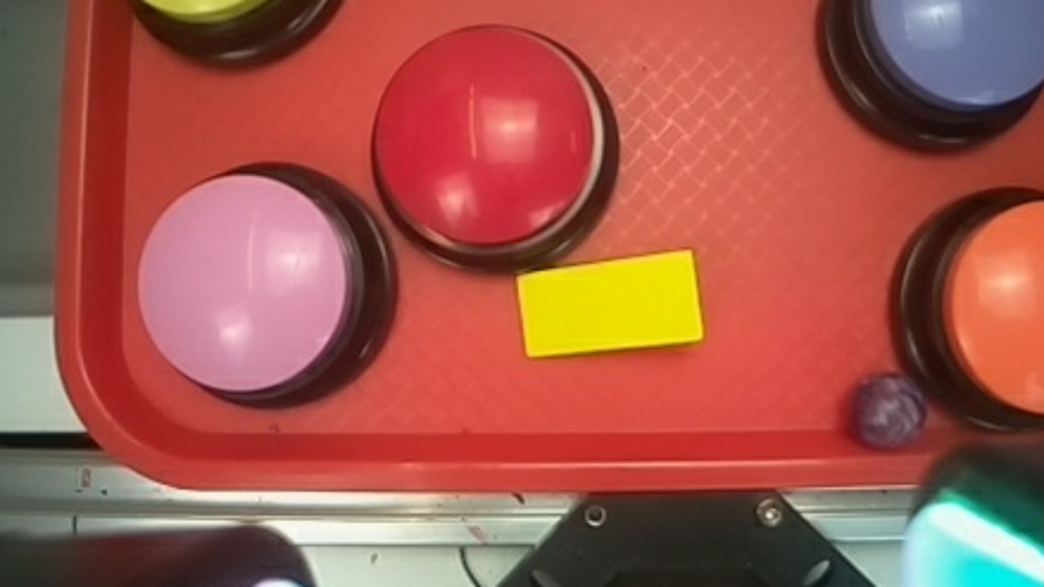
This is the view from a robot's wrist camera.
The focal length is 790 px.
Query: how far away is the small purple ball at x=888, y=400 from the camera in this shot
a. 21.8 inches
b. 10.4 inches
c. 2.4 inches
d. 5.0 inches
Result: b. 10.4 inches
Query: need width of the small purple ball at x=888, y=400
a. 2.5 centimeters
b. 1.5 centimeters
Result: a. 2.5 centimeters
